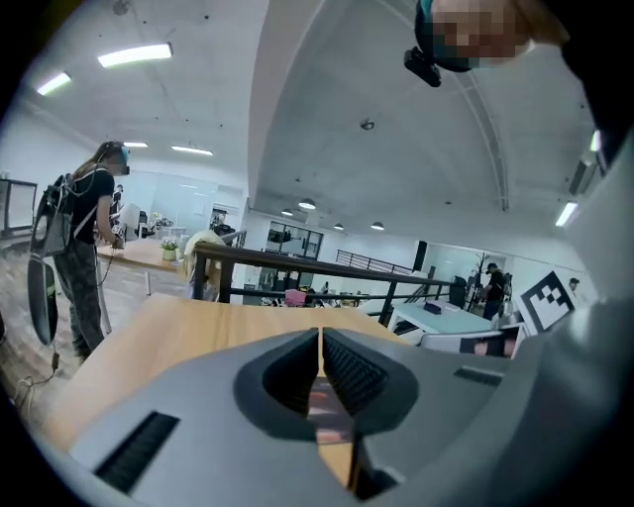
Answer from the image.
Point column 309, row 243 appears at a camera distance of 752 centimetres.
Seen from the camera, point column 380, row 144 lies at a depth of 255 centimetres.
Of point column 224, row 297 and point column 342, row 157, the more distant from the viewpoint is point column 342, row 157.
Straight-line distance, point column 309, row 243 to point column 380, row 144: 555 centimetres.
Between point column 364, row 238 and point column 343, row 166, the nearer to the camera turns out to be point column 343, row 166.
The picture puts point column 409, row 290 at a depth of 393 centimetres.
